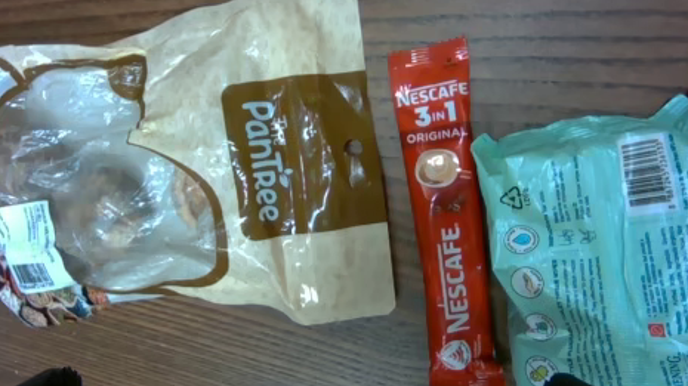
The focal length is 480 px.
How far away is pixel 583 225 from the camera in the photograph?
190 millimetres

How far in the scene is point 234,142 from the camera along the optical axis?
209mm

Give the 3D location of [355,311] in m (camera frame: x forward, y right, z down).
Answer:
(0.223, 0.005, 0.055)

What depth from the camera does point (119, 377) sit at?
26.8cm

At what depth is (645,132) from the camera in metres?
0.187

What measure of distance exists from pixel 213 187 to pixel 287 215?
0.035 m

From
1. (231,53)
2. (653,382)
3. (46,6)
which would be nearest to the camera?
(653,382)

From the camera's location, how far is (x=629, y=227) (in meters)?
0.186

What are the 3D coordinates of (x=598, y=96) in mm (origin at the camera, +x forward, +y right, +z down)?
(202, 102, -39)

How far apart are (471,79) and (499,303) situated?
0.100 meters

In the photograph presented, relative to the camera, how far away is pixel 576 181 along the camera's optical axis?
7.48 inches

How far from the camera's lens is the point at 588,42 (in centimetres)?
20.1

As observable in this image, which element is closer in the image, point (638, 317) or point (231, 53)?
point (638, 317)

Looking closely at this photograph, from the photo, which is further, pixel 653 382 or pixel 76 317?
pixel 76 317

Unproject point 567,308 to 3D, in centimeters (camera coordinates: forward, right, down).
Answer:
(19.3, 8.8, 4.6)

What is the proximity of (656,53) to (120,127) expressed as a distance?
229 mm

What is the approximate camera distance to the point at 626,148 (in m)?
0.187

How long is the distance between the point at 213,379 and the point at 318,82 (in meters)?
0.168

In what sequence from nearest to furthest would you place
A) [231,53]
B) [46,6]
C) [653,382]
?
[653,382] < [231,53] < [46,6]

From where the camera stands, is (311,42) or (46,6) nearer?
(311,42)

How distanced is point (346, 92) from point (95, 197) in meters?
0.132

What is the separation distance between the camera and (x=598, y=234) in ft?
0.619
